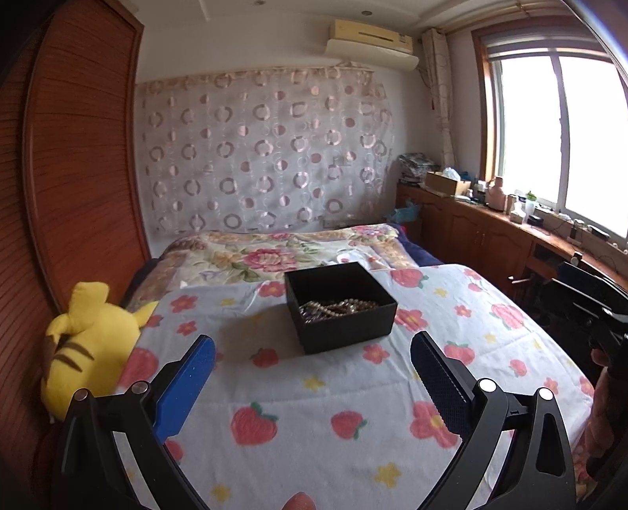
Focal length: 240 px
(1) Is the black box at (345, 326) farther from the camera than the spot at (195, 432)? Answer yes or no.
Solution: yes
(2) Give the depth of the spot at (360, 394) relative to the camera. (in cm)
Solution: 23.5cm
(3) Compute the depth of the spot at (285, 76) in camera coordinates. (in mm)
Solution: 1674mm
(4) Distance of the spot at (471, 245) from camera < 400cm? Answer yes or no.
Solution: yes
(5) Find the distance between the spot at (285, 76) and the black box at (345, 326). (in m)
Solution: 2.157m
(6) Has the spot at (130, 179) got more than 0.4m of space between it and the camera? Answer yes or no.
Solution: yes
